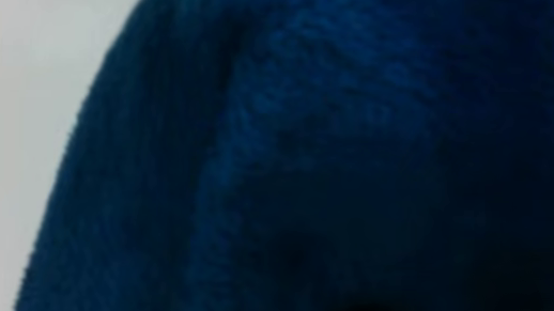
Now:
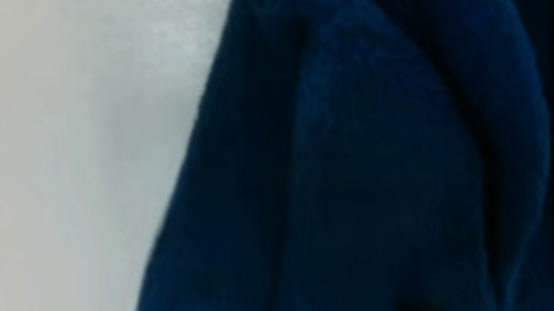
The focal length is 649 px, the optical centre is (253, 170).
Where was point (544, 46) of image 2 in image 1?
out of view
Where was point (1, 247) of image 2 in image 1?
out of view
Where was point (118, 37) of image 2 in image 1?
out of view
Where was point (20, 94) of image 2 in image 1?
out of view
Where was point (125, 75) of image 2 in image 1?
out of view
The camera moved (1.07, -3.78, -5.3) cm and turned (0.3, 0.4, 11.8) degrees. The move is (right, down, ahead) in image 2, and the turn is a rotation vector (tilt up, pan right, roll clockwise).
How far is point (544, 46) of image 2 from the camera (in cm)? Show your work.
In image 1: out of view, so can't triangulate
Depth ≈ 15.7 cm
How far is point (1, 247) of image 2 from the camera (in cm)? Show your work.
In image 1: out of view, so can't triangulate
Depth ≈ 16.2 cm
